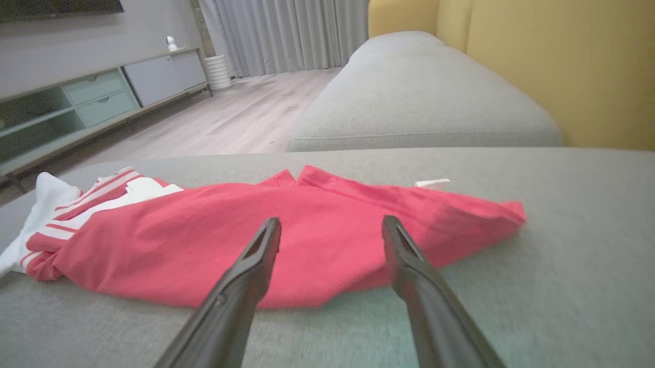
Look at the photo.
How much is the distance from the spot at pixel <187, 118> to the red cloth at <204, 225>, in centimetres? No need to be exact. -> 236 centimetres
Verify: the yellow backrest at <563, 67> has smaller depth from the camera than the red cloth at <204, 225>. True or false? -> false
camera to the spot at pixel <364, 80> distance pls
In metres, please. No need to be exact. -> 0.72 metres
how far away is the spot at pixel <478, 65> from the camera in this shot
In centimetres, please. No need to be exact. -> 78 centimetres
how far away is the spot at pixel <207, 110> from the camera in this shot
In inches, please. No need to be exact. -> 90 inches
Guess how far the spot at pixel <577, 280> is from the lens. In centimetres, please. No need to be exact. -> 15 centimetres
